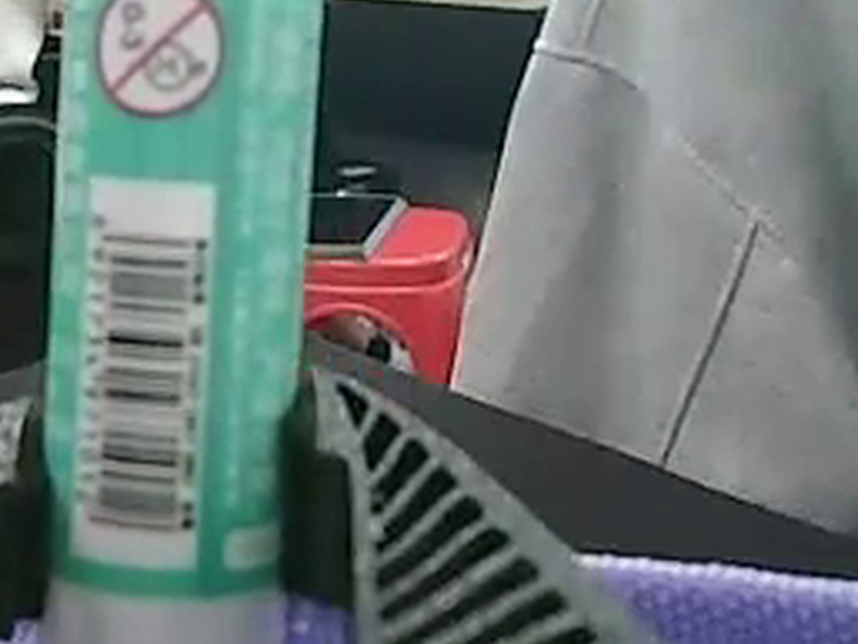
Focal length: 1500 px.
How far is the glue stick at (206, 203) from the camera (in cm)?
12.8
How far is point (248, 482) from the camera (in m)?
0.127
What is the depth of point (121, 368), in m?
0.126
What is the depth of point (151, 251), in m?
0.125
